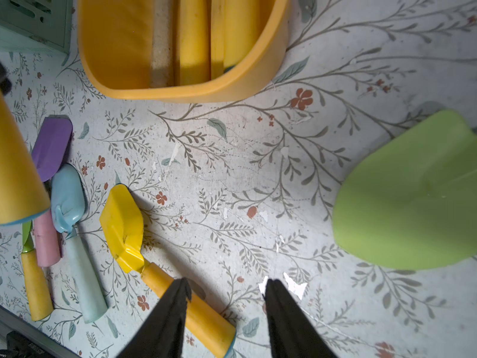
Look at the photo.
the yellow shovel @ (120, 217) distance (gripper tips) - 160 mm.
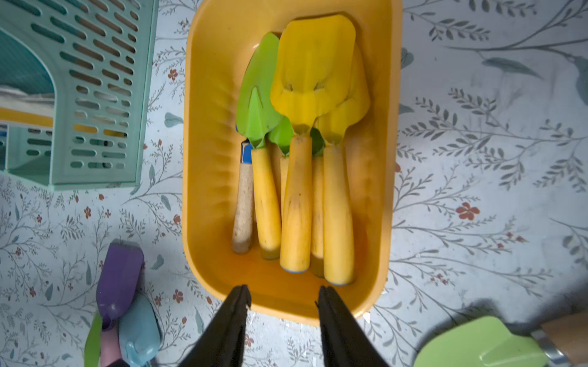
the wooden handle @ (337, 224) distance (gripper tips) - 76 mm.
